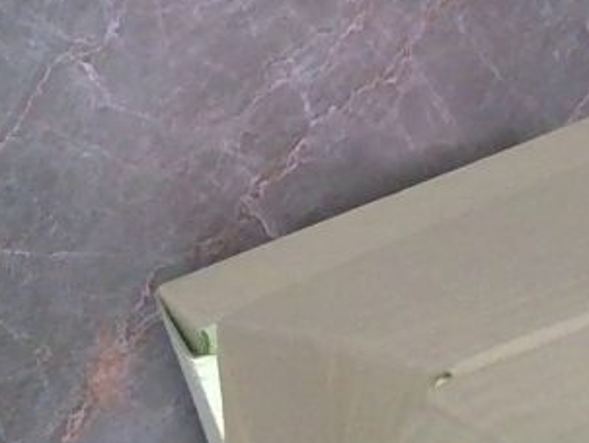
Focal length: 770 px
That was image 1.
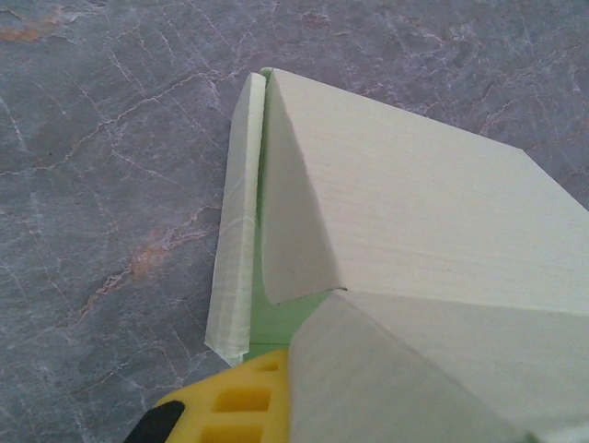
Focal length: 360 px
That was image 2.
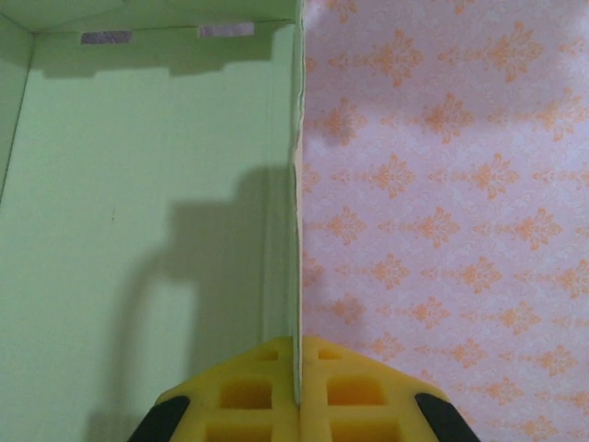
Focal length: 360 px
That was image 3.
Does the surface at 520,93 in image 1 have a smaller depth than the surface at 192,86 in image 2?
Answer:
No
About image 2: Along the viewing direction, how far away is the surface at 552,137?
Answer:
Around 271 mm
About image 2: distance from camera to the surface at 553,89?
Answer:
Around 282 mm
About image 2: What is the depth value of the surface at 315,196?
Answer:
Around 84 mm
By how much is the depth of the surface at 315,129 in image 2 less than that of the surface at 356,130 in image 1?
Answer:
132 mm
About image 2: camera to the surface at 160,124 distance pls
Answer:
Around 156 mm
